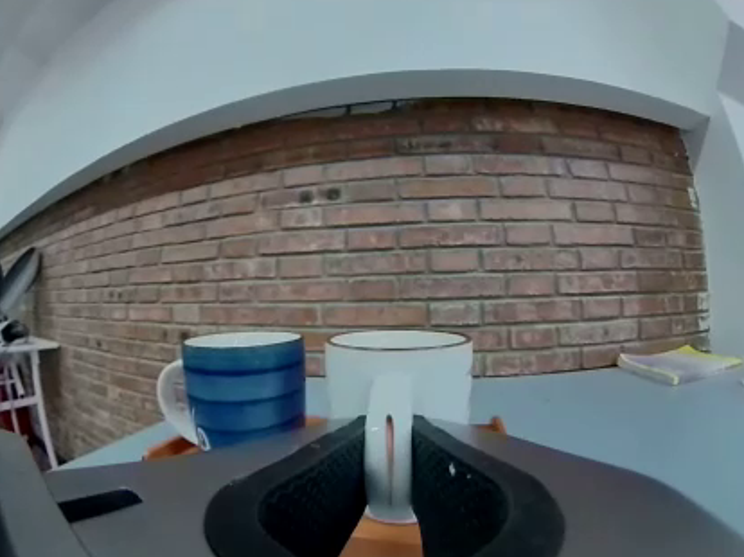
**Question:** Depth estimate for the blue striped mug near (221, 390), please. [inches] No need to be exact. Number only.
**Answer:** 5

